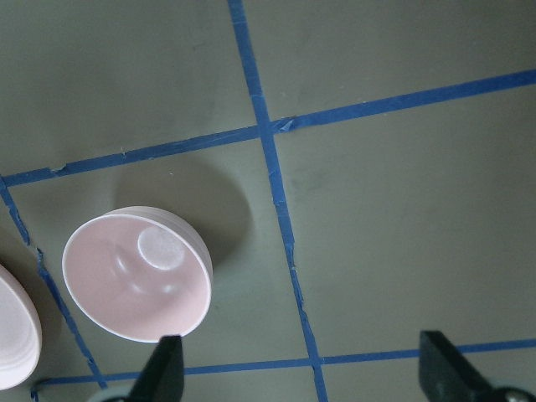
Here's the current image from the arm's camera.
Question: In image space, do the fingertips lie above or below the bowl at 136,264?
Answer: below

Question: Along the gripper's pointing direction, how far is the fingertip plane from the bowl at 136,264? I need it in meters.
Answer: 0.198 meters

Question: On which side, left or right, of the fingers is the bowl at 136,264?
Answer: left

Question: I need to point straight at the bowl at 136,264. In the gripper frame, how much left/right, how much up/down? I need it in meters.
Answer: left by 0.137 meters, down by 0.021 meters

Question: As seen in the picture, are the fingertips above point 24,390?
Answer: yes

